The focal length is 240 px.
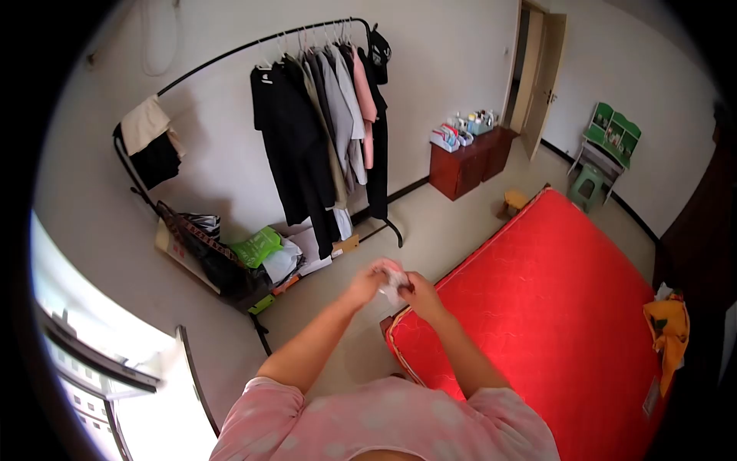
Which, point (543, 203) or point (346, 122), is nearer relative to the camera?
point (346, 122)

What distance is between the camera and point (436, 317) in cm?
45.8

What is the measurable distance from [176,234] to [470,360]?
1.272 metres

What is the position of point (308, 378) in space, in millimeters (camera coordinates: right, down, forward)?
(-148, 253, 354)

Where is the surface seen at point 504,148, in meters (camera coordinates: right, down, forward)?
(1.267, -0.993, 2.263)

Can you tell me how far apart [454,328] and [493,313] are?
758 millimetres

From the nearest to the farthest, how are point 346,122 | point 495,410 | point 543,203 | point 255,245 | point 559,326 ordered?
point 495,410 → point 346,122 → point 559,326 → point 255,245 → point 543,203

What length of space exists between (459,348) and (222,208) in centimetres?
135.7

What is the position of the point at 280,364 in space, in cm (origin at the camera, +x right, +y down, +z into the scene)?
(-18.5, 21.2, 32.4)

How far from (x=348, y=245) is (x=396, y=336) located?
2.504 feet

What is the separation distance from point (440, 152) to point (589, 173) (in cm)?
174.1

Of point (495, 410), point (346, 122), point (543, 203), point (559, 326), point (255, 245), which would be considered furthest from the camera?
point (543, 203)

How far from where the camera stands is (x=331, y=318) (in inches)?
15.19

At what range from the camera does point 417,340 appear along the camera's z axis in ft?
3.550

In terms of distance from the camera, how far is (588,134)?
1.862 meters

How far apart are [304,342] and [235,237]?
4.296 feet

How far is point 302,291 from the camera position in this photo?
1.593 m

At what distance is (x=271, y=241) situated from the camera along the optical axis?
4.141 feet

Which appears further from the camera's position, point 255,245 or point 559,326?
point 255,245

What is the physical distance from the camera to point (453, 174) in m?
1.911

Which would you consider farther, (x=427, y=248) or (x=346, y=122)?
(x=427, y=248)

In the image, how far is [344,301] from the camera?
16.20 inches

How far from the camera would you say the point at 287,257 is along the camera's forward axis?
1321mm
